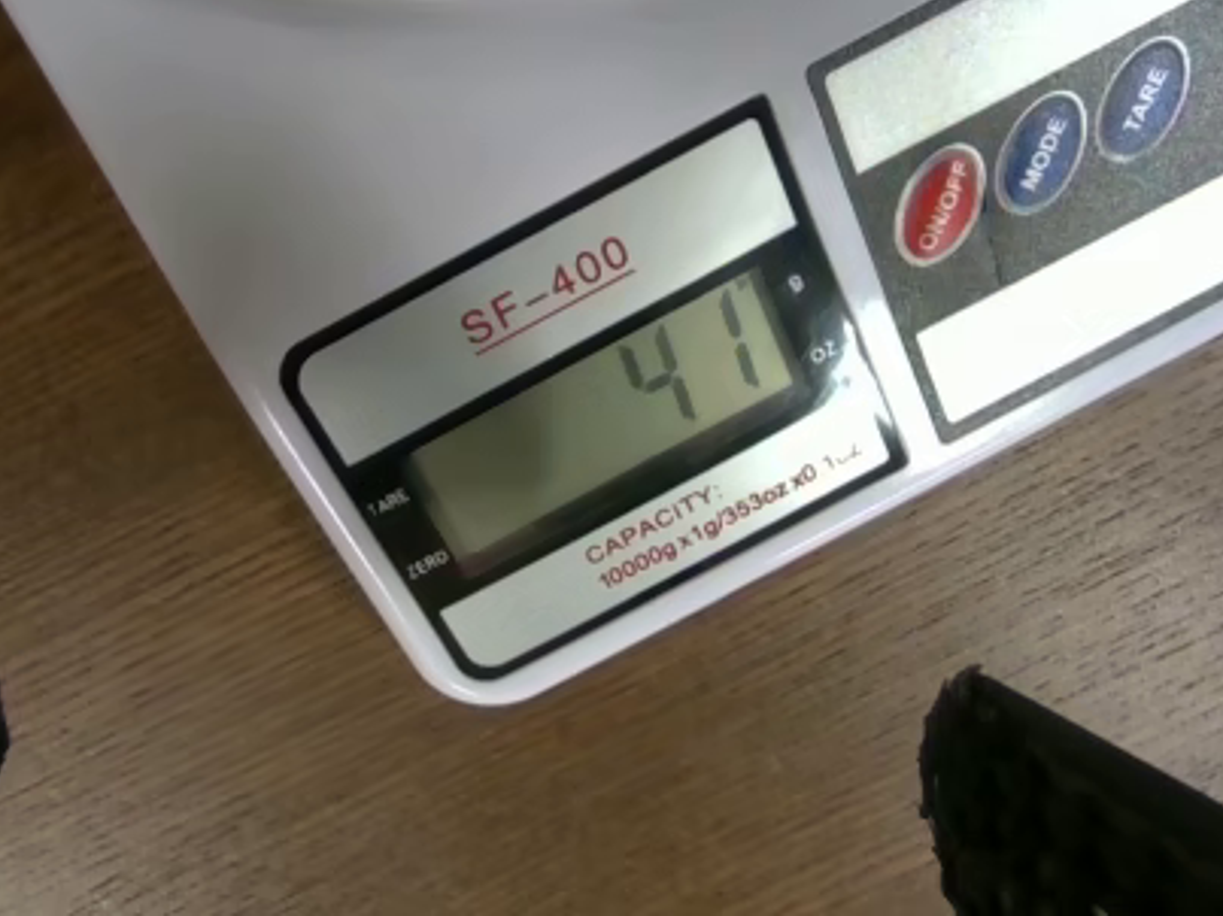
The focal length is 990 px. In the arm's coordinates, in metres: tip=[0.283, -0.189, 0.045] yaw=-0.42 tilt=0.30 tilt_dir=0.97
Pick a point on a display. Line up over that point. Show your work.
Display: pixel (699, 365)
Where the gripper would land: (459, 578)
Offset right in the image ~ 0.031 m
Offset up in the image ~ 0.029 m
Image right, in the arm's axes = (cos(yaw), sin(yaw)) = (cos(-0.42), sin(-0.42)) = (0.913, -0.408)
Image up, in the arm's axes = (-sin(yaw), cos(yaw)) = (0.408, 0.913)
Move = offset right * image right + offset up * image up = 0.031 * (0.913, -0.408) + 0.029 * (0.408, 0.913) = (0.040, 0.014) m
Goal = tip + move = (0.283, -0.189) + (0.040, 0.014) = (0.323, -0.175) m
Distance to move = sqrt(0.040**2 + 0.014**2) = 0.042 m
Lined up before moving (within 0.02 m)? 0.042 >= 0.02, so no
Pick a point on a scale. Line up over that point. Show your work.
Scale: pixel (693, 159)
Where the gripper would land: (459, 578)
Offset right in the image ~ 0.028 m
Offset up in the image ~ 0.055 m
Image right, in the arm's axes = (cos(yaw), sin(yaw)) = (cos(-0.42), sin(-0.42)) = (0.913, -0.408)
Image up, in the arm's axes = (-sin(yaw), cos(yaw)) = (0.408, 0.913)
Move = offset right * image right + offset up * image up = 0.028 * (0.913, -0.408) + 0.055 * (0.408, 0.913) = (0.048, 0.039) m
Goal = tip + move = (0.283, -0.189) + (0.048, 0.039) = (0.331, -0.150) m
Distance to move = sqrt(0.048**2 + 0.039**2) = 0.062 m
Lined up before moving (within 0.02 m)? 0.062 >= 0.02, so no
